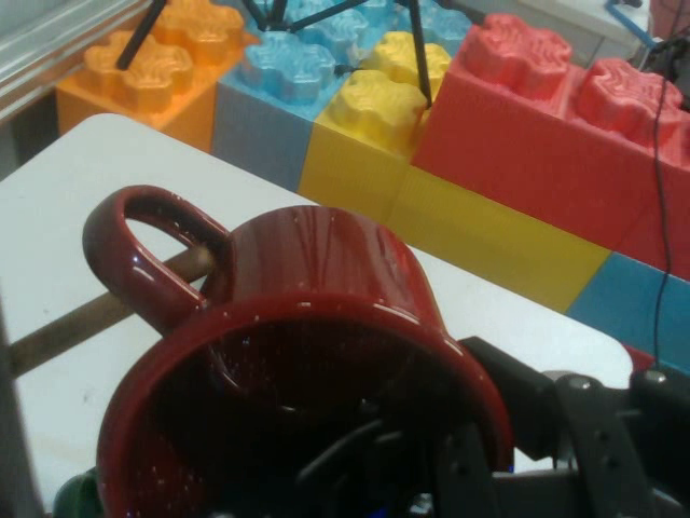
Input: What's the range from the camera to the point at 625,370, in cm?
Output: 61.1 cm
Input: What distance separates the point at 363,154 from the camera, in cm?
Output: 92.5 cm
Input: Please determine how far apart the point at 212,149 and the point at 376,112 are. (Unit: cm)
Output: 26.5 cm
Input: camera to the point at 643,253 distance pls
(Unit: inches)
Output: 34.5 in
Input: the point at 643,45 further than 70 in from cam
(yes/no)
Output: no
